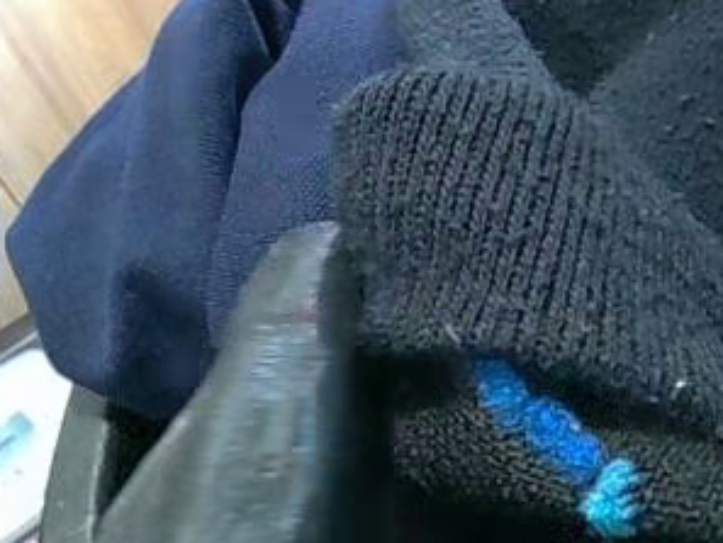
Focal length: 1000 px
- the depth at point (x=74, y=10), in centimetres?
- The camera is separated from point (x=74, y=10) by 120.9 cm.
- Pick the farther one: point (x=505, y=25) or point (x=699, y=269).
- When point (x=505, y=25) and point (x=699, y=269) are compared by camera distance, the farther is point (x=505, y=25).
- Give me the range from the camera to point (x=653, y=259). I need it in centimetres.
- From where the picture was taken, point (x=653, y=259) is about 7.8 cm away.
- What distance separates point (x=592, y=40) from the camera, in centimetres?
- Point (x=592, y=40) is at a depth of 12.0 cm.
- Which sits in front relative to the camera, point (x=322, y=159) or point (x=76, y=54)?
- Of point (x=322, y=159) and point (x=76, y=54), the shallower in depth is point (x=322, y=159).
